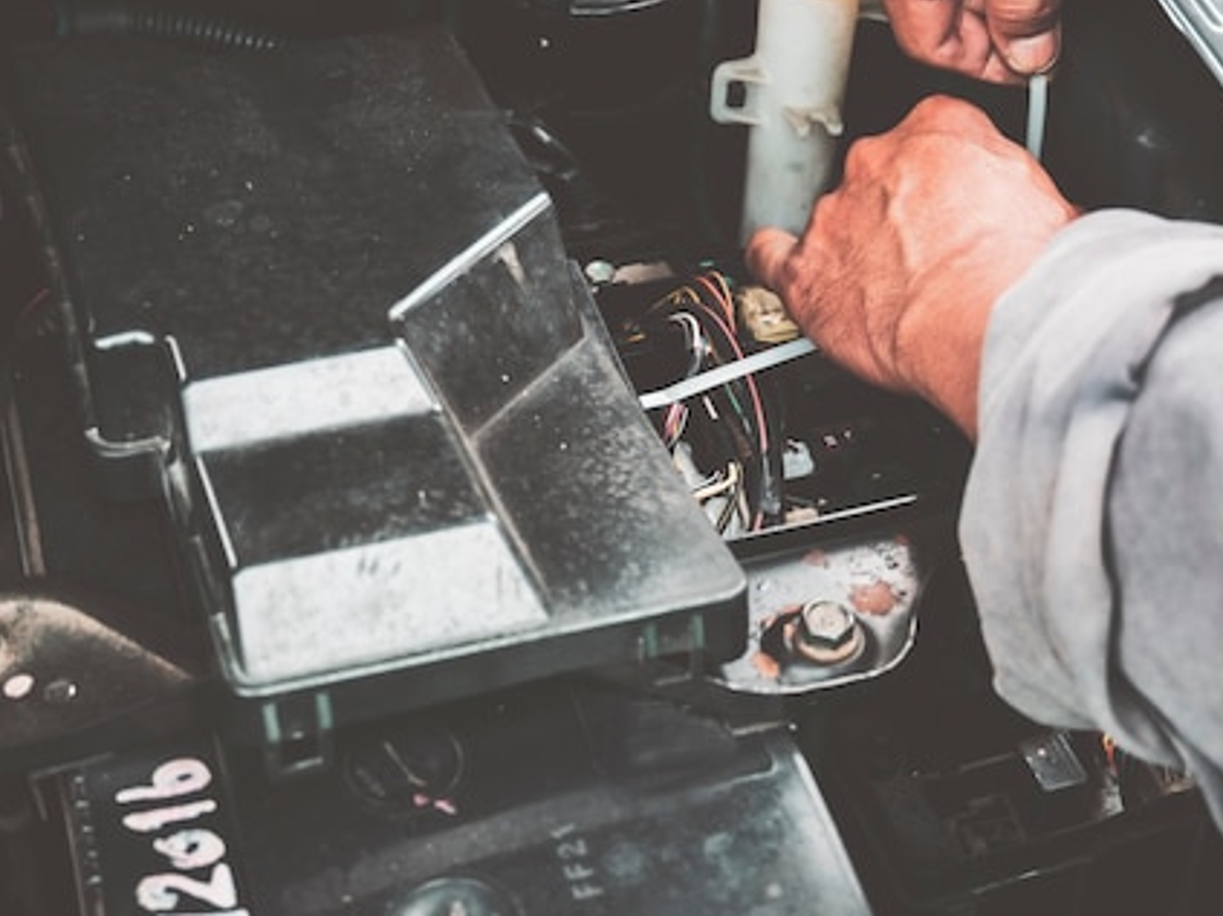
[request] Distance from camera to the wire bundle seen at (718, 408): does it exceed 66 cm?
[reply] Yes.
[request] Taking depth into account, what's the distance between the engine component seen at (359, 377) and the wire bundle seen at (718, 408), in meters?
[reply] 0.175
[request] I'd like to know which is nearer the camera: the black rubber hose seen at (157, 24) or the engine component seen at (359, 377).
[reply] engine component
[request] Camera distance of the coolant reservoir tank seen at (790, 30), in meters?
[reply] 1.004
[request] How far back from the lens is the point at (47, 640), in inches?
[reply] 32.3
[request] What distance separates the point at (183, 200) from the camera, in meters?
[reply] 0.885
